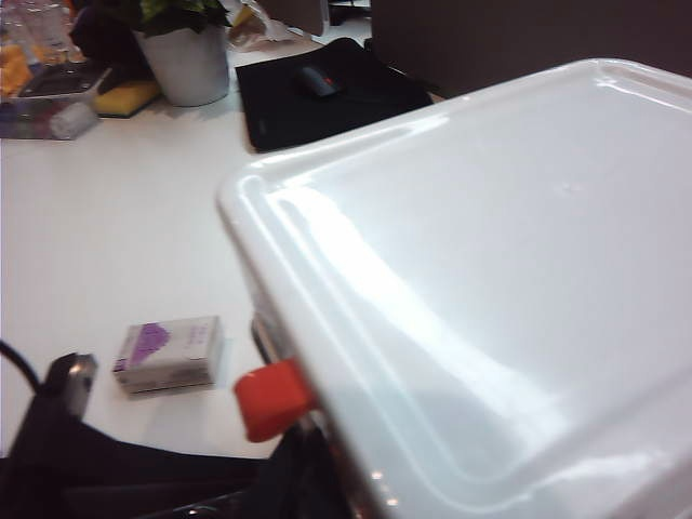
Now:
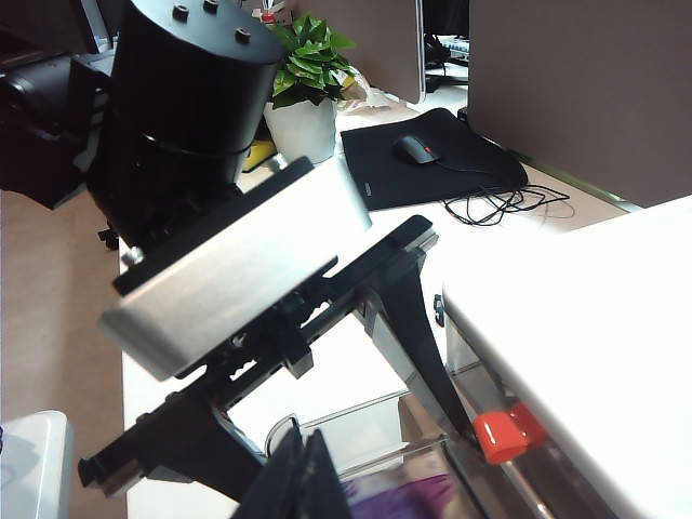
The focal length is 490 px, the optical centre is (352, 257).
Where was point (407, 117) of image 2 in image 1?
[309, 49]
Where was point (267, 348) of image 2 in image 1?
moved
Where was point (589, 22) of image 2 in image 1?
out of view
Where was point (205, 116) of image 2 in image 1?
moved
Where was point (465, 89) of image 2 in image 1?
[371, 19]
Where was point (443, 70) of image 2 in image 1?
[351, 2]
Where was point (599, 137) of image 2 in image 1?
[502, 55]
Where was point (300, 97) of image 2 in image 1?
[177, 24]
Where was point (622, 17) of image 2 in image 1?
out of view
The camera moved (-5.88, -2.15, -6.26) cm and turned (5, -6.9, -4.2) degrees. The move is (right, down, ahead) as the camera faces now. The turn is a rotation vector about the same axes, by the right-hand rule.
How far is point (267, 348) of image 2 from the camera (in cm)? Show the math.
In image 1: it moved, so can't triangulate
Estimated depth ≈ 20.1 cm
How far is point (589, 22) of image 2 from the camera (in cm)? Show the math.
In image 1: out of view, so can't triangulate
Estimated depth ≈ 66.0 cm
